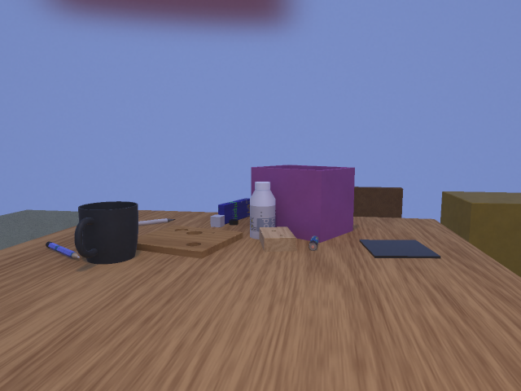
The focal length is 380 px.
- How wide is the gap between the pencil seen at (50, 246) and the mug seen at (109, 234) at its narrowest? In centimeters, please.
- ~0.8 centimeters
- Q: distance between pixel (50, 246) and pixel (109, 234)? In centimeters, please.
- ~16.1 centimeters
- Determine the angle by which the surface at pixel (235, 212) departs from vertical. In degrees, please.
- ~0°
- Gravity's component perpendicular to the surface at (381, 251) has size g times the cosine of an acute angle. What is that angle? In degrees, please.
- ~0°
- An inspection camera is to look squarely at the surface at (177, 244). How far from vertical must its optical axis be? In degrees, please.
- ~1°
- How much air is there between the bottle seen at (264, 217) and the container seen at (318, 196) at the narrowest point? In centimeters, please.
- ~0.5 centimeters
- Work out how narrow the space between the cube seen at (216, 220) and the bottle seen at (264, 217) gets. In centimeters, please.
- ~9.6 centimeters
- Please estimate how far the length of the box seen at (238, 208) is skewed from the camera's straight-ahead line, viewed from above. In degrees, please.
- ~28°
